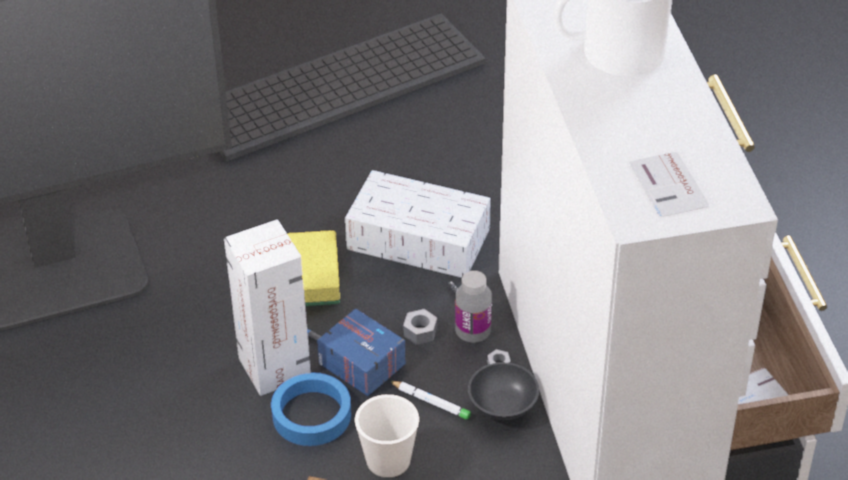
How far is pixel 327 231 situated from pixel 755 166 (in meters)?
0.62

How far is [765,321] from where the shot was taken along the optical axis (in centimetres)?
213.3

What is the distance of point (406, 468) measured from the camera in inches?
82.71

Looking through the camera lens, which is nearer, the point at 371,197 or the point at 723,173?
the point at 723,173

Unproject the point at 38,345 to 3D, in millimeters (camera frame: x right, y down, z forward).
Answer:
(-495, 135, 2251)

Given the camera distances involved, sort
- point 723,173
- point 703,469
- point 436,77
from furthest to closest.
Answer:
point 436,77, point 703,469, point 723,173

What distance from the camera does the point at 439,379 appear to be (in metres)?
2.20

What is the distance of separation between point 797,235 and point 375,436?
673mm

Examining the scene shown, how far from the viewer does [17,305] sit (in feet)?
7.51

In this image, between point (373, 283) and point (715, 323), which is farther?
point (373, 283)

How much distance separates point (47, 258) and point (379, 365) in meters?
0.49

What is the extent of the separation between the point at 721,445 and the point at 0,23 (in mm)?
964

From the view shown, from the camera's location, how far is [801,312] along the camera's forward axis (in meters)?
2.05

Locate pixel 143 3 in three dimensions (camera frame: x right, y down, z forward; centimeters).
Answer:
(-33.7, -28.4, 210.5)

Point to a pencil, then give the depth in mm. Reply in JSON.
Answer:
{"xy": [433, 400], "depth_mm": 2167}

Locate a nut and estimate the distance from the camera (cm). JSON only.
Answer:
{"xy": [417, 321], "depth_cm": 226.5}

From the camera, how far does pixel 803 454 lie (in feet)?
6.66

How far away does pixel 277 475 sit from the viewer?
2097 millimetres

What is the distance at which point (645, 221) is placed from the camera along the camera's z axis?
1.73m
